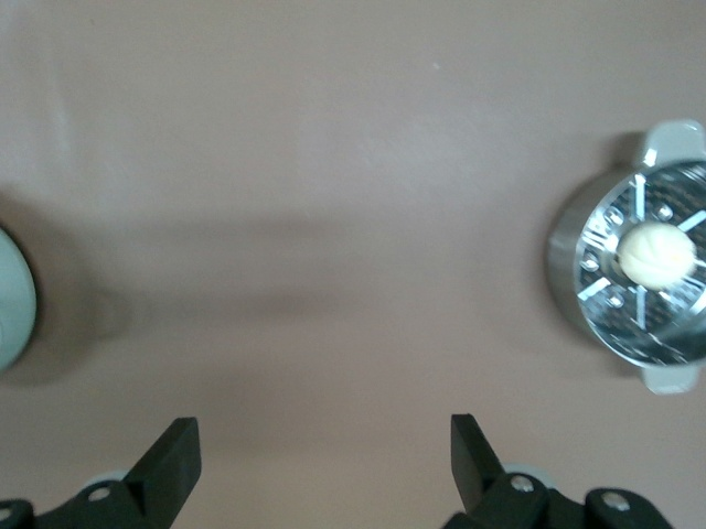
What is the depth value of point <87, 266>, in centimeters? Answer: Around 54.8 centimeters
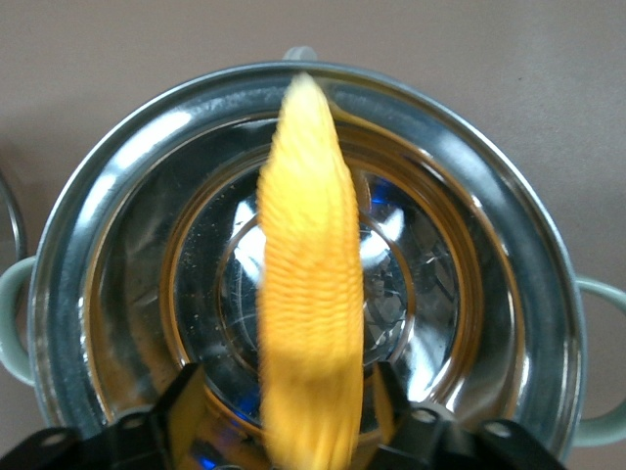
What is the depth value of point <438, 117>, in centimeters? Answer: Around 17.7 centimeters
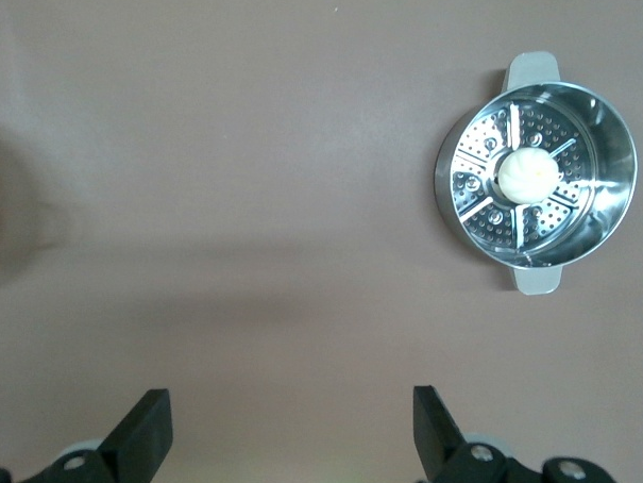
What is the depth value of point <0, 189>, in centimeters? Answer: Around 60.2 centimeters
